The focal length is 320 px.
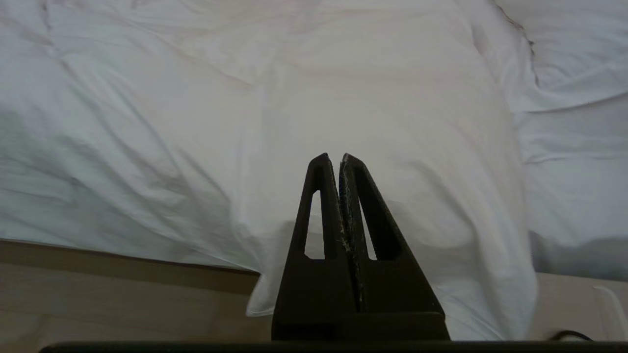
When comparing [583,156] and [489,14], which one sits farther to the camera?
[489,14]

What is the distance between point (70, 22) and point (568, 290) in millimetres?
1010

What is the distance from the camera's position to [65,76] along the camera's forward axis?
0.502 meters

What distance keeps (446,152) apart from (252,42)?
45.4 centimetres

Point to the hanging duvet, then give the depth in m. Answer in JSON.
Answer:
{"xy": [343, 98], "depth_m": 0.436}

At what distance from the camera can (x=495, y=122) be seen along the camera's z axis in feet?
1.447

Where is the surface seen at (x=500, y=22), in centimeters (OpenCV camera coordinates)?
(39.1, -32.9, 66.9)

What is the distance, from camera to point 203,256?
60.7cm

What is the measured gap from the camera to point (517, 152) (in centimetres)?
43.6

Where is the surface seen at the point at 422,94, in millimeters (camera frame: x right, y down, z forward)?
(151, -118, 450)

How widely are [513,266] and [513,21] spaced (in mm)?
548

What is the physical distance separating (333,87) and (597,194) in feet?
1.399

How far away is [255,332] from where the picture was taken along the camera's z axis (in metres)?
0.833

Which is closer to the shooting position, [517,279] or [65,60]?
[517,279]

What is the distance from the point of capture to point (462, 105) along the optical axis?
442 millimetres

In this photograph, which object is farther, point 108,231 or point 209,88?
point 108,231

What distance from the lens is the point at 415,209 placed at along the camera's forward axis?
1.227 ft

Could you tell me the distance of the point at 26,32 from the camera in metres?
0.626
